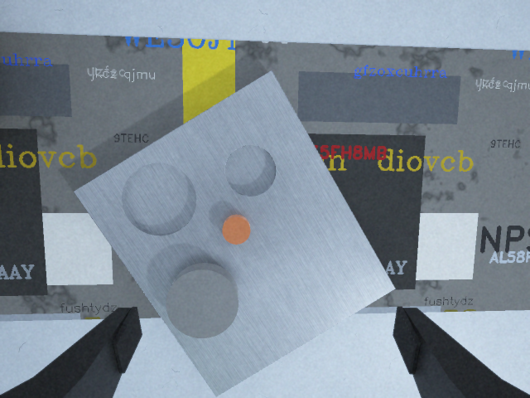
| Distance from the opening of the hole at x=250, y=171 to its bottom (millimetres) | 8 |
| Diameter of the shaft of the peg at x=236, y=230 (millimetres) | 20 |
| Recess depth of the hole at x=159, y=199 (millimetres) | 7 |
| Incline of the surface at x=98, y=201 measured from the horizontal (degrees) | 0 |
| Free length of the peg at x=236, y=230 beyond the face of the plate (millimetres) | 10 |
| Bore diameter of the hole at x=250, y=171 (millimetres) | 37 |
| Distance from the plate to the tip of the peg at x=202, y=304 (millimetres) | 16 |
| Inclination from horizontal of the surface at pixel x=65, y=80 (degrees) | 0 |
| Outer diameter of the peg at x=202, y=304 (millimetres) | 50 |
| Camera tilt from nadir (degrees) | 8 |
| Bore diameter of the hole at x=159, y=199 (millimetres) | 52 |
